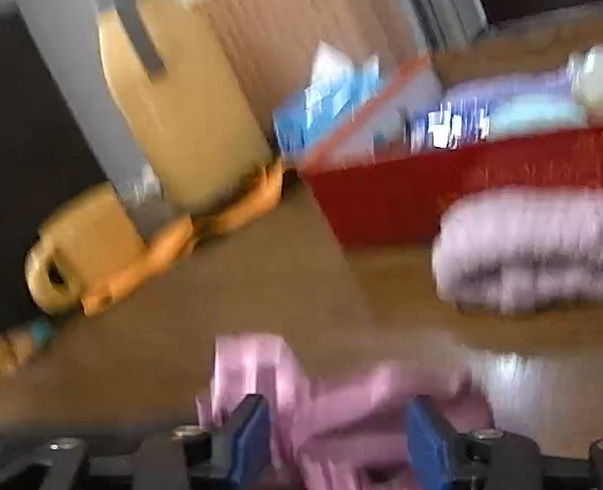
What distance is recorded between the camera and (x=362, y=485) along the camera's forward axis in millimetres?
143

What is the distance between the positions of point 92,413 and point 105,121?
4.120 m

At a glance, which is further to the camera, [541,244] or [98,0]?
[98,0]

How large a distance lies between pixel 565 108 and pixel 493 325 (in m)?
0.169

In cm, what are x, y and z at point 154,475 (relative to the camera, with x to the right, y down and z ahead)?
(-2.3, 3.5, 8.0)

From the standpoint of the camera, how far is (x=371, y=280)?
353 mm

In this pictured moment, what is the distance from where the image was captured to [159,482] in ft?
0.257

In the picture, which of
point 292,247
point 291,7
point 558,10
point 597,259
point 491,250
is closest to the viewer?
point 597,259

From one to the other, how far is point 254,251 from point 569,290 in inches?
11.05

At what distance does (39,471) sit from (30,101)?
0.621 metres

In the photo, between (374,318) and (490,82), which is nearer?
(374,318)

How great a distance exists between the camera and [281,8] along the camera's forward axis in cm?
65.0

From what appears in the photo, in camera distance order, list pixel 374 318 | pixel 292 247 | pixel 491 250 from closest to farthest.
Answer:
pixel 491 250 → pixel 374 318 → pixel 292 247

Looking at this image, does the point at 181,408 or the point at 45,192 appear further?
the point at 45,192

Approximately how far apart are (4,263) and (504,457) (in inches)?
23.33

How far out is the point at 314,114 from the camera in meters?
0.584

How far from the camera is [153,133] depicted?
0.630 meters

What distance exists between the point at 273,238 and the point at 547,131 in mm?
267

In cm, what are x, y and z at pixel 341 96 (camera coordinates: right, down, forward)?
(3.9, -15.1, 56.6)

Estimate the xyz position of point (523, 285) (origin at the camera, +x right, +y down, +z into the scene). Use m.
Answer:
(0.105, 0.018, 0.256)

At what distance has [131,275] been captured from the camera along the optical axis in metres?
0.554

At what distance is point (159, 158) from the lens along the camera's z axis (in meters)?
0.648

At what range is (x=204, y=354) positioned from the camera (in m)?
0.364
